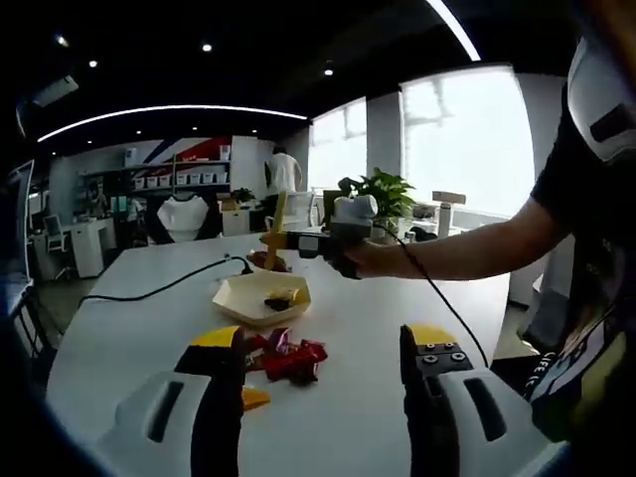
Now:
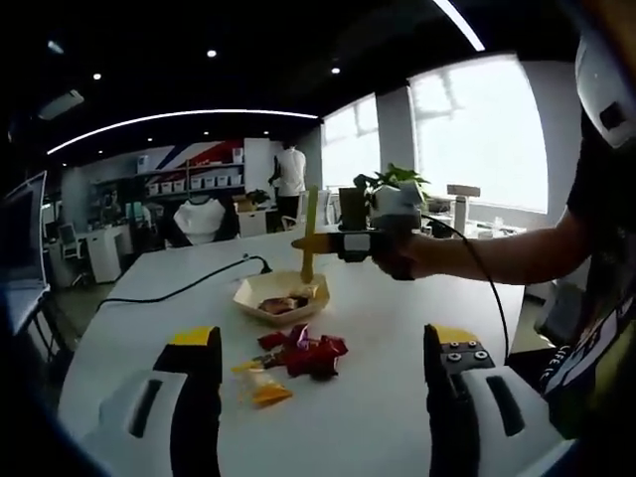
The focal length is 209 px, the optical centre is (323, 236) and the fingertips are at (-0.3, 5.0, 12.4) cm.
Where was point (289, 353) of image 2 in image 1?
[268, 357]
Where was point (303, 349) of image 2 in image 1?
[282, 353]
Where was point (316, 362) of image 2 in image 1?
[296, 367]
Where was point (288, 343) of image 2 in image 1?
[268, 347]
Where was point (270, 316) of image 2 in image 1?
[250, 319]
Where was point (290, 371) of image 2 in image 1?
[269, 376]
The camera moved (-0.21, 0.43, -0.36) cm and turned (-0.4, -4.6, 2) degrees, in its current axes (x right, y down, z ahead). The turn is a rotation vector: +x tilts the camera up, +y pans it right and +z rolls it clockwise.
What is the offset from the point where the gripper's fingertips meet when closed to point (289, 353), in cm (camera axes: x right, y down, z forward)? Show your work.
In image 1: (268, 357)
Lens distortion: too large to triangulate
Depth ~ 26.0 cm
Right of the camera ~ -4.8 cm
Down from the camera ~ 16.6 cm
From the fingertips = (right, down, depth) - fingertips = (-4.8, 16.6, 26.0) - (-0.3, 5.0, 12.4) = (-4.5, 11.6, 13.6) cm
Between the fingers? no
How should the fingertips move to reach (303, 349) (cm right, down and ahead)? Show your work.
In image 1: (282, 353)
Lens distortion: too large to triangulate
Depth ~ 25.9 cm
Right of the camera ~ -2.8 cm
Down from the camera ~ 15.7 cm
From the fingertips = (right, down, depth) - fingertips = (-2.8, 15.7, 25.9) - (-0.3, 5.0, 12.4) = (-2.5, 10.7, 13.5) cm
Between the fingers? no
